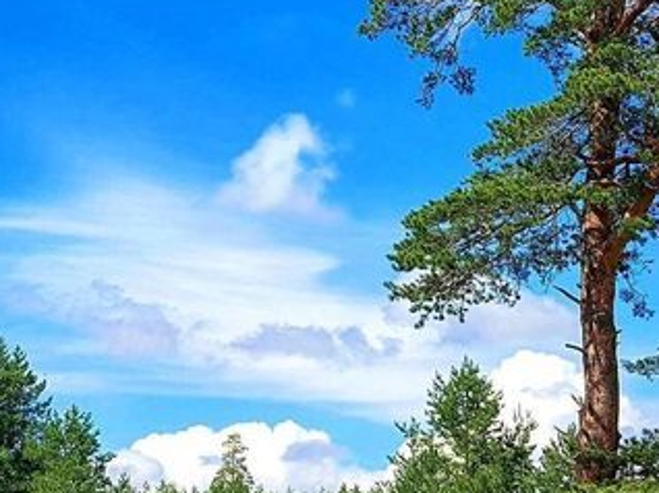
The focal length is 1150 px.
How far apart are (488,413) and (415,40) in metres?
23.9

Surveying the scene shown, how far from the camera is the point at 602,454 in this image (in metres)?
19.5

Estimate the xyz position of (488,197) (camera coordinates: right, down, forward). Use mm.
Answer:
(2682, -824, 19401)

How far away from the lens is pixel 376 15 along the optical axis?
74.8 ft

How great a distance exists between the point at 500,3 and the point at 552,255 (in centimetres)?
454

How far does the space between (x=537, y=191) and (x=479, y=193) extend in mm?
985

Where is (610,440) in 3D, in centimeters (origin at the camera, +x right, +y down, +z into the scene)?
(508, 350, 2024)

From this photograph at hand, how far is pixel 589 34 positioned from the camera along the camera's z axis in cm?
2140

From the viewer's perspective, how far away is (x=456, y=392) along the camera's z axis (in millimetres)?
44399

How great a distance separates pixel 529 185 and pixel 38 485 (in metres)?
31.3

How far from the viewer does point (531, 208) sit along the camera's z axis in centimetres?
1991

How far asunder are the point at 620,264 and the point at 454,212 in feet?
11.3

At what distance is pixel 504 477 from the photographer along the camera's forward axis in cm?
4213

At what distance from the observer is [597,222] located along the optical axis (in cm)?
2115

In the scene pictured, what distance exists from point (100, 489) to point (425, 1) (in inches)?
1329

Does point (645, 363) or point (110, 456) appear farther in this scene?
point (110, 456)

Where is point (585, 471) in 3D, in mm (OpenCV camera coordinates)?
(4548, 3996, 19911)

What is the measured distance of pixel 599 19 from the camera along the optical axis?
2123 centimetres

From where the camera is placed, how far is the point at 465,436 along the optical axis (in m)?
43.8
